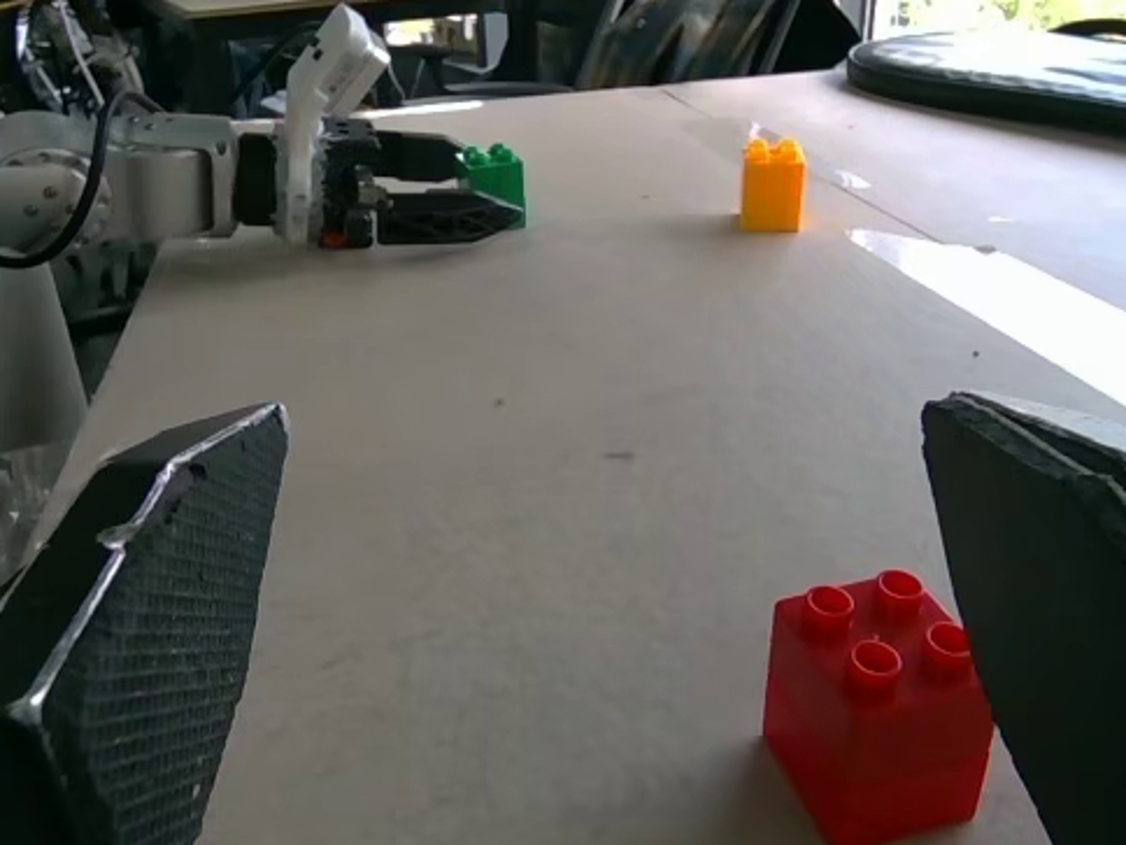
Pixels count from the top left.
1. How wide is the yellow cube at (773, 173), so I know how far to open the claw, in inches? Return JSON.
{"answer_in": 1.2}
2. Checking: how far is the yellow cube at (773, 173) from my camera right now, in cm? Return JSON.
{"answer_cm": 46.2}
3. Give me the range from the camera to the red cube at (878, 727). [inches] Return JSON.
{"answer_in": 6.3}
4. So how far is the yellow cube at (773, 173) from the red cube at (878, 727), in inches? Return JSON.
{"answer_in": 13.4}
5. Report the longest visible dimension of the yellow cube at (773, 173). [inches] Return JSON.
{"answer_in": 1.8}
